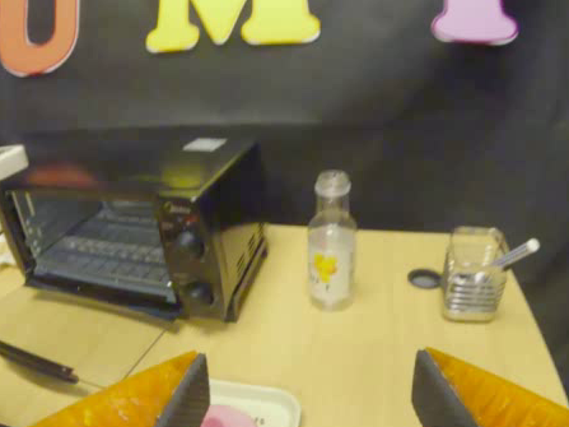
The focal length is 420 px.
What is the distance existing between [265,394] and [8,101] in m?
0.998

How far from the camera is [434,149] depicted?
0.743 meters

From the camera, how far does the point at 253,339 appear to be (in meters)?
0.495

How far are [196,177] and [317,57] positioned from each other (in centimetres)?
39.7

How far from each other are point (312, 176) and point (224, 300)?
41.3 centimetres

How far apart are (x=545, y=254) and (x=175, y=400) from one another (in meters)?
0.910

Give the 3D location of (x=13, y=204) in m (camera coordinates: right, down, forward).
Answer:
(-0.409, -0.011, 0.516)

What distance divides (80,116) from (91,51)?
6.81 inches

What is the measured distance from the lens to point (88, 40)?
0.753 m

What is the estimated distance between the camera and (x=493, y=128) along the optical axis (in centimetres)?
69.7

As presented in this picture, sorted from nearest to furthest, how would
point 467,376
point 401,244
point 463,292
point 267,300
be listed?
point 467,376 < point 463,292 < point 267,300 < point 401,244

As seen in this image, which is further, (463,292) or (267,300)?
(267,300)

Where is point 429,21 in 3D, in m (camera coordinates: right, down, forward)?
(0.262, -0.399, 0.637)

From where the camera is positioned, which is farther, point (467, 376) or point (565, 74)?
point (565, 74)

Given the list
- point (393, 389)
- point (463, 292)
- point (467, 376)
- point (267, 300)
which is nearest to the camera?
point (467, 376)

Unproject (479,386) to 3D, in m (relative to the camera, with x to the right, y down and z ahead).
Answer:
(0.062, 0.065, 0.111)

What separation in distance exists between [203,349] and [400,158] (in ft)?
1.766

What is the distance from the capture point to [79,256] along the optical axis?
593 mm

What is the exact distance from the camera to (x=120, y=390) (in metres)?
0.114

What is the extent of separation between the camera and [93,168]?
21.19 inches

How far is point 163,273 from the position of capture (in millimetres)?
551

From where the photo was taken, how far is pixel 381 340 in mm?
482

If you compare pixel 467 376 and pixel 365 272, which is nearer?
pixel 467 376
